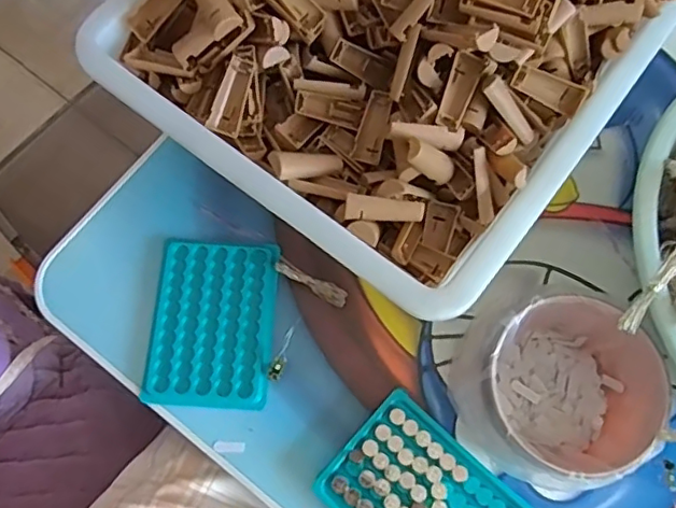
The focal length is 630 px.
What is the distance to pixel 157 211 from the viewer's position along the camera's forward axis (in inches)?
20.52

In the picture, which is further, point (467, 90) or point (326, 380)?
point (326, 380)

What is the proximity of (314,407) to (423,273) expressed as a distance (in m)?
0.143

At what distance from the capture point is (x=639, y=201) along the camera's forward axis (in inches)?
16.20

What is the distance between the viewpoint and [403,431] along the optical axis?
45.4 centimetres

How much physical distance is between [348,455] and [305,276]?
0.137m

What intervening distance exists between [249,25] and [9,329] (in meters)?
0.391

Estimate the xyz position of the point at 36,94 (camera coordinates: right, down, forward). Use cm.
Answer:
(-55.8, -29.5, 115.6)

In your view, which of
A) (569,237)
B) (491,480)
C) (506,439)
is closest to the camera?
(506,439)

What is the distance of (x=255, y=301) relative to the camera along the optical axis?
0.492 metres

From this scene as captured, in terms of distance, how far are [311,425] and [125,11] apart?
1.068 feet

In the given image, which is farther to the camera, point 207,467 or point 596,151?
point 596,151

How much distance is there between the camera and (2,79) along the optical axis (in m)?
1.156

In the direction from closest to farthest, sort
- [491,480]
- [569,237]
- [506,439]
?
1. [506,439]
2. [491,480]
3. [569,237]

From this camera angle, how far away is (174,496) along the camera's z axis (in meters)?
0.463

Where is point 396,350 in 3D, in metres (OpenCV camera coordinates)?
(0.045, 0.075, 0.484)

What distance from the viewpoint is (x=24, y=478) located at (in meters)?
0.520

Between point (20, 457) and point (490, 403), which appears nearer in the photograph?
point (490, 403)

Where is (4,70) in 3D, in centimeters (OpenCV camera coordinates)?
(-61.5, -33.9, 115.5)

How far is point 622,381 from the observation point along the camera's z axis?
0.453m

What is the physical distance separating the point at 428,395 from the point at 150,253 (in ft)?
0.822

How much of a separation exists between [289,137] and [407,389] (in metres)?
0.207

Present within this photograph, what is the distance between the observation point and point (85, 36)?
42.5cm
